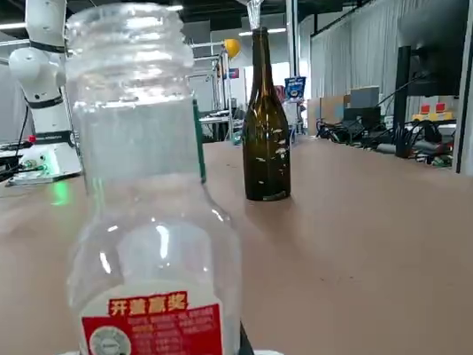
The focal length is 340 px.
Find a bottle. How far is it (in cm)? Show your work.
Pixel: (265, 130)
Opposite edges: (262, 27), (267, 200)
Size in the image = √((267 - 262)² + (200 - 27)²) = 173 px
Actual size ≈ 29.3 cm
Distance = focal length · actual size / size in the image = 340 · 29.3 / 173 = 57.6 cm
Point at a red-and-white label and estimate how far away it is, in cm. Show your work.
Pixel: (156, 347)
Opposite edges: (88, 350), (221, 340)
Size in the image = √((221 - 88)² + (350 - 340)²) = 133 px
Actual size ≈ 4.0 cm
Distance = focal length · actual size / size in the image = 340 · 4.0 / 133 = 10.2 cm
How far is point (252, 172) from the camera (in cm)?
62.4
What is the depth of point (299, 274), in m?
0.35
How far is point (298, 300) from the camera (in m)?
0.31
